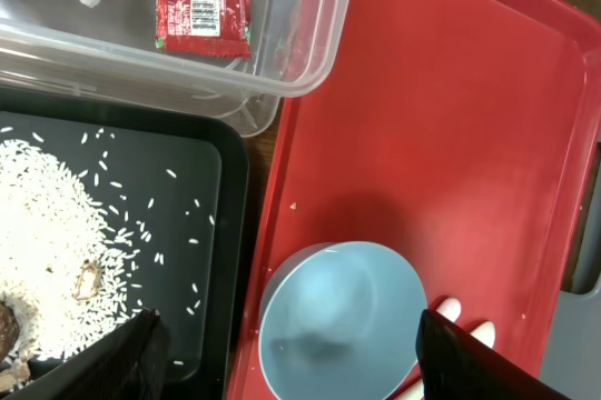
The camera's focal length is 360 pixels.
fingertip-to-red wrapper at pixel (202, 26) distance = 188 millimeters.
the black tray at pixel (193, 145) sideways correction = Left 63 millimeters.
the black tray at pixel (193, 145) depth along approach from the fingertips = 151 millimeters.
